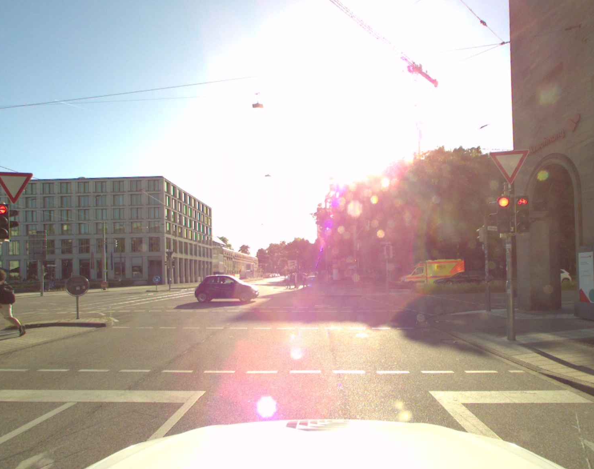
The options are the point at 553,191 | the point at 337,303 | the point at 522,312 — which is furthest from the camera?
the point at 337,303

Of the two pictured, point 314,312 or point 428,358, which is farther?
point 314,312

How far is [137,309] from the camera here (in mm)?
17907

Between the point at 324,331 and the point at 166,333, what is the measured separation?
424cm

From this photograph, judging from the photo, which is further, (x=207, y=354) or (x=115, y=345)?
(x=115, y=345)

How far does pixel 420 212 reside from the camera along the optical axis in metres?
42.3

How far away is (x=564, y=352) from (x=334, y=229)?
40748 mm

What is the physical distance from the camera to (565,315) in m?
10.7

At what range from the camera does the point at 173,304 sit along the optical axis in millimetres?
20351

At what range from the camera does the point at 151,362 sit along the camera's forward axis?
6866 mm

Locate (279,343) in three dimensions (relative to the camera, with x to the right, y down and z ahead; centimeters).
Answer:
(-38, 248, 872)

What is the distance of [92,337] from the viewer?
31.9 ft

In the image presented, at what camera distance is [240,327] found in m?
11.3

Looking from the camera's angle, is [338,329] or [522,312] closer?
[338,329]

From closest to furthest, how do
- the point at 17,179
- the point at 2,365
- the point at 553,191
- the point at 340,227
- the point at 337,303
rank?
1. the point at 2,365
2. the point at 17,179
3. the point at 553,191
4. the point at 337,303
5. the point at 340,227

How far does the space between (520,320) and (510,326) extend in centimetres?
109

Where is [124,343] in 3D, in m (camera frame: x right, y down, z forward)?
(-3.94, 2.49, 8.86)

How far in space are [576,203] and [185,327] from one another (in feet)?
38.7

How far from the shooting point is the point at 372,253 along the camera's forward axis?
47449mm

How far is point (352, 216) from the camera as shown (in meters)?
47.1

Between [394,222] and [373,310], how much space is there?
27.9 meters

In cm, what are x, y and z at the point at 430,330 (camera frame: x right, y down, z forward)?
(369, 263, 1041)

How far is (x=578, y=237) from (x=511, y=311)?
3.61m
